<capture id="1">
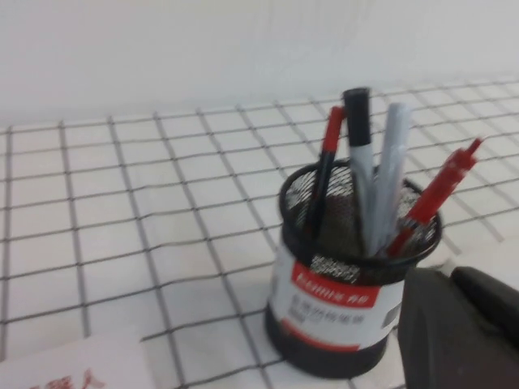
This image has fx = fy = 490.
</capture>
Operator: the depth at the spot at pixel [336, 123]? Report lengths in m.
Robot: 0.288 meters
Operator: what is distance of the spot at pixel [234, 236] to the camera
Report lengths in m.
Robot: 0.405 meters
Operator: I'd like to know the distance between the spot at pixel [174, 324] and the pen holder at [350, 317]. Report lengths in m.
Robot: 0.124 meters
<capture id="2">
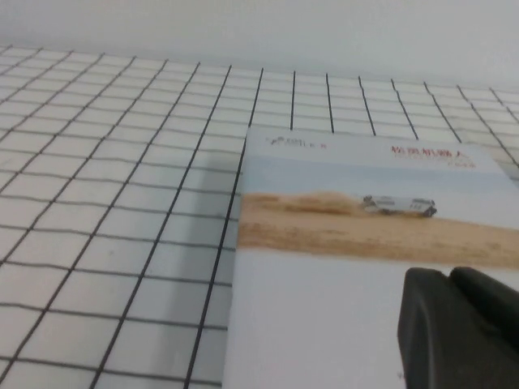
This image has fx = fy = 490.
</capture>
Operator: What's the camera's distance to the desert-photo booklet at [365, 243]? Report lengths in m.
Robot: 0.311 meters
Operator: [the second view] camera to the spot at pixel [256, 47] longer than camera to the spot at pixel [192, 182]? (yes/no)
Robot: Yes
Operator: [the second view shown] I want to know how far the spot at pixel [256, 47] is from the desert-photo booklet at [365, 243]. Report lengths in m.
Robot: 0.502 meters
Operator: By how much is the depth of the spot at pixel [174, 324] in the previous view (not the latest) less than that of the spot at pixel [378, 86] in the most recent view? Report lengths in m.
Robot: 0.385 meters
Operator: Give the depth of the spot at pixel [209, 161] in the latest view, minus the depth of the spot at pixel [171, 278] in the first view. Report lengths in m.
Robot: 0.134 meters
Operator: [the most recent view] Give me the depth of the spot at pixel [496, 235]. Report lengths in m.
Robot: 0.328 meters
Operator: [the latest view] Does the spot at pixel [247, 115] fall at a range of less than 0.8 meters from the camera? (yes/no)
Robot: Yes
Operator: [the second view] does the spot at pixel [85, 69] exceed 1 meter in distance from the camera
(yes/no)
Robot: No
